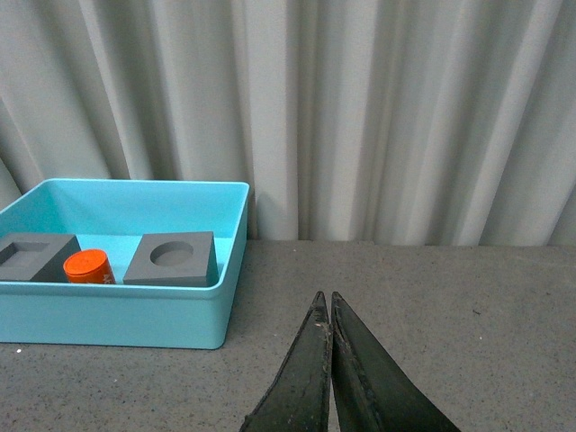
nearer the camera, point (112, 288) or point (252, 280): point (112, 288)
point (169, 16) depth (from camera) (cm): 44.1
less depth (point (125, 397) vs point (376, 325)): point (125, 397)
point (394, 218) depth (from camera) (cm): 61.6
